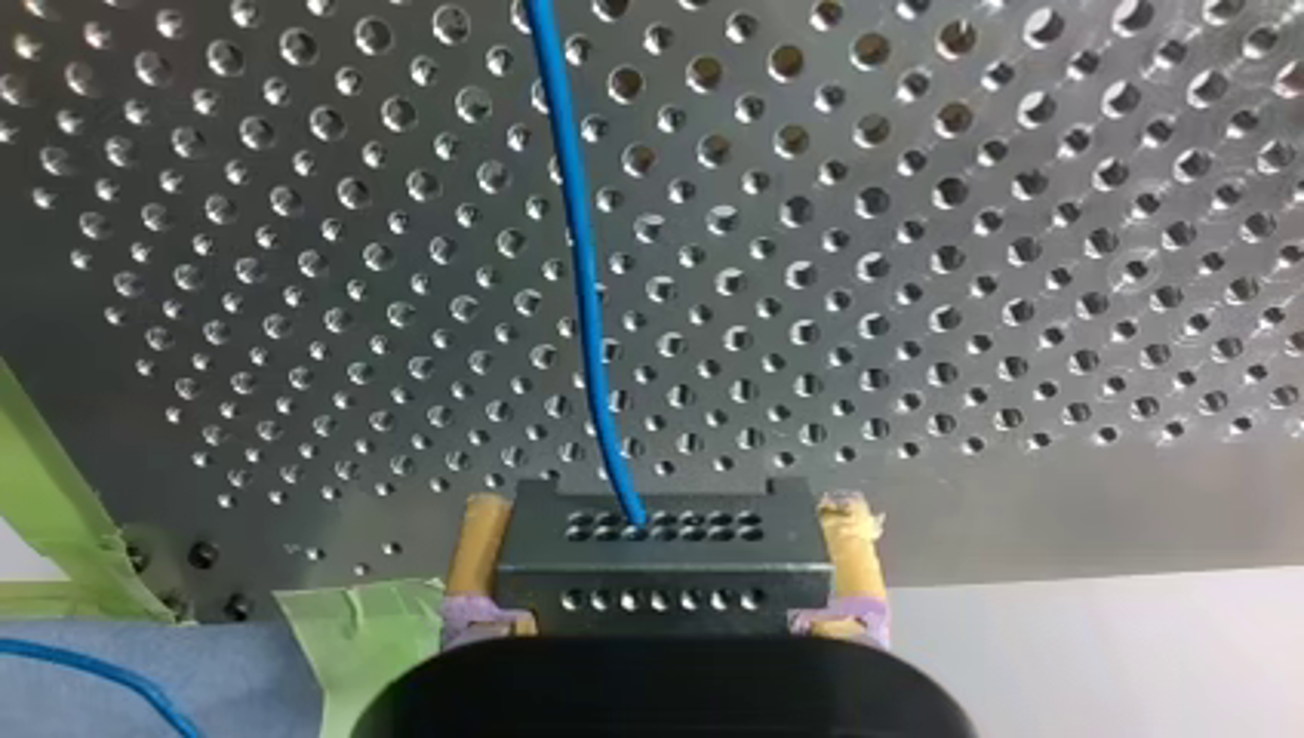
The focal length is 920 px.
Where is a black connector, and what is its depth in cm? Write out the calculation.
Pixel: (662, 570)
Edge pixels: (499, 556), (825, 556)
Size in pixels = 825 − 499 = 326 px
Real size ≈ 3.9 cm
Distance from the camera = focal length × real size / size in pixels = 920 × 3.9 / 326 = 11.0 cm
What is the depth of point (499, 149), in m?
0.247
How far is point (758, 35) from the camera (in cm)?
22.6
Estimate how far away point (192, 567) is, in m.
0.358
